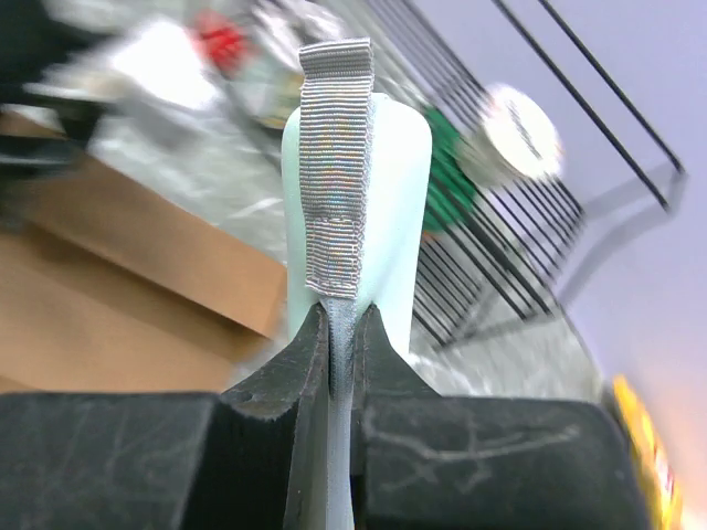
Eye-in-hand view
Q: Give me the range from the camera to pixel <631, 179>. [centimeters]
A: Approximately 50.6 centimetres
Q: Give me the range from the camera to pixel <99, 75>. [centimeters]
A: Approximately 21.4 centimetres
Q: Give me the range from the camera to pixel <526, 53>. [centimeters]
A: Approximately 53.3 centimetres
